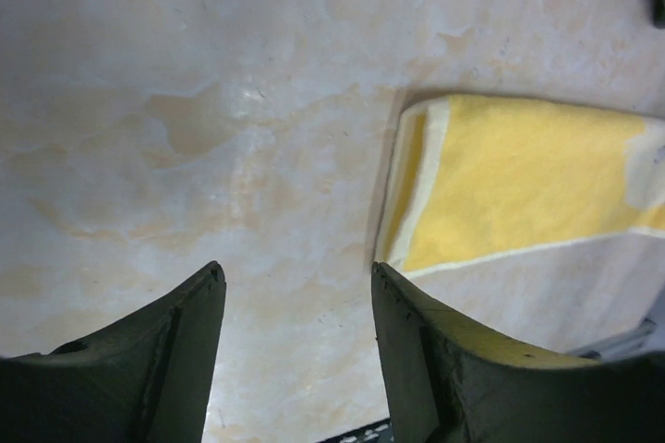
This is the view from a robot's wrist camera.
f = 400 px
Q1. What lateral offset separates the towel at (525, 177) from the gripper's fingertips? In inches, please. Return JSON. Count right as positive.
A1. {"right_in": 6.6}

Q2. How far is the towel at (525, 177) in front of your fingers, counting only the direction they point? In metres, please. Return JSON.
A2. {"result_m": 0.131}

